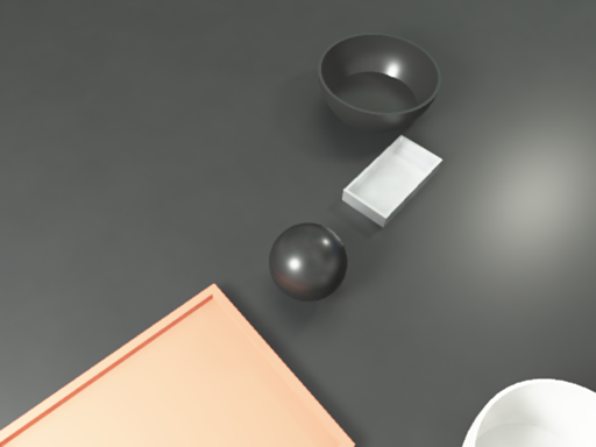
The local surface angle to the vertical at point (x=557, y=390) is 3°.
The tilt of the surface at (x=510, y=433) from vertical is 90°.
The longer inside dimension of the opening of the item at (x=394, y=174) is 0.09 m.
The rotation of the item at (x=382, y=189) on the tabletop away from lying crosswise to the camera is 49°.
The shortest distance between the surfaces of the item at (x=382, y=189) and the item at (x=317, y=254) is 0.06 m.
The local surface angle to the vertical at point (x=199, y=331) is 90°.
